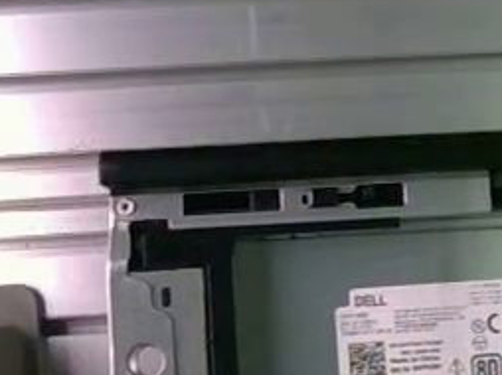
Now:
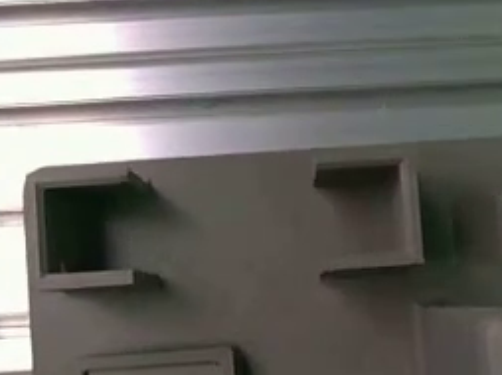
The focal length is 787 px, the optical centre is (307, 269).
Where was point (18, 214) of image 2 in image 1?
out of view
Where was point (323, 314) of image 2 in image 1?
out of view
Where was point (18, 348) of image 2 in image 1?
out of view
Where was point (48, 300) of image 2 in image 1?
out of view
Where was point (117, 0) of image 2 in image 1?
out of view
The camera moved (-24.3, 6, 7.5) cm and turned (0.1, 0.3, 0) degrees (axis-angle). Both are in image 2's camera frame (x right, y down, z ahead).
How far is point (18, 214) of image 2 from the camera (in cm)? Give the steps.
In image 1: out of view, so can't triangulate
Depth by eye ≈ 29.6 cm
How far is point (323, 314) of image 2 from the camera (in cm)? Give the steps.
In image 1: out of view, so can't triangulate
Depth by eye ≈ 28.8 cm
